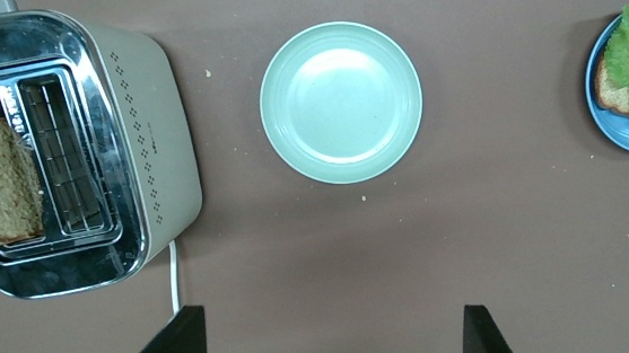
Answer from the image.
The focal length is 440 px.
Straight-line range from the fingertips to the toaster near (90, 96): 320 mm.
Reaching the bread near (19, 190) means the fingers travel 289 mm to the left, 8 mm up and 214 mm forward.
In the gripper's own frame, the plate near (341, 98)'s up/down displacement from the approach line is 92 mm up.
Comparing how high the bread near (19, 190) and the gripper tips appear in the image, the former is higher.
